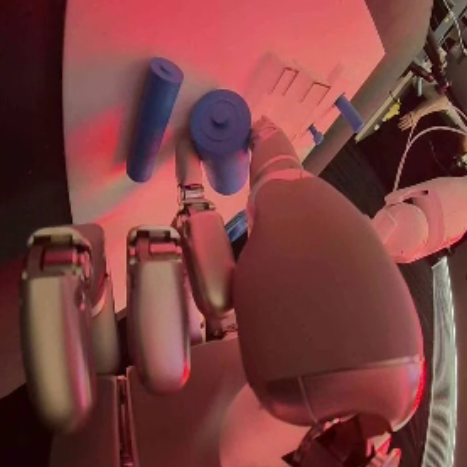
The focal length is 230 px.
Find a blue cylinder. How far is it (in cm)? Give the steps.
Location: (152, 115)
Edges: (134, 181), (168, 61)
Size in pixels = √((168 - 134)² + (181 - 61)²) = 125 px
Real size ≈ 4.9 cm
Depth = focal length · real size / size in pixels = 230 · 4.9 / 125 = 9.0 cm
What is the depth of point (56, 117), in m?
0.07
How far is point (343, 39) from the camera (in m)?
0.17
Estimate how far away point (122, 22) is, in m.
0.06
